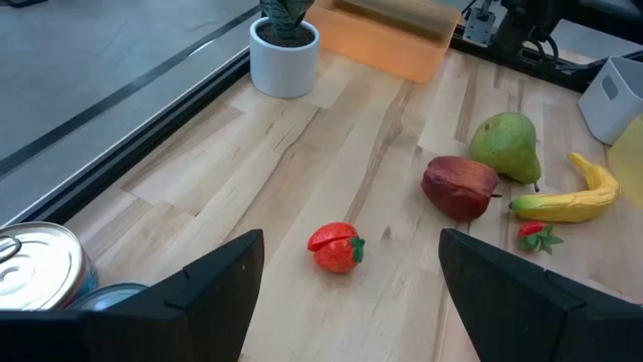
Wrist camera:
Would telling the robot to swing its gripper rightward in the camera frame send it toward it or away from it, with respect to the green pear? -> toward it
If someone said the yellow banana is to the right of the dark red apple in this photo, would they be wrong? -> no
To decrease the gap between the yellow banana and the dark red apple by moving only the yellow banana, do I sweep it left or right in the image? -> left
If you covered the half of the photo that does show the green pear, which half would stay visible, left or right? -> left
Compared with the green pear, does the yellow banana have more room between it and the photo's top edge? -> yes
